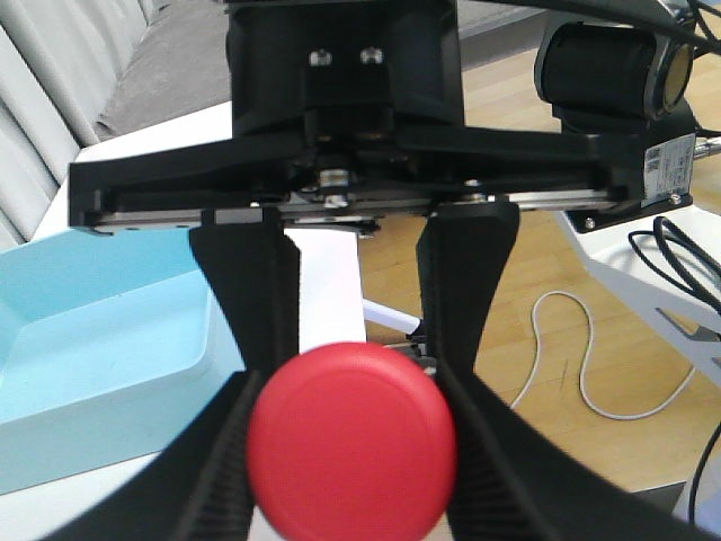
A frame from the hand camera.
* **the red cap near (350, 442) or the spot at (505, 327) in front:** red cap near (350, 442)
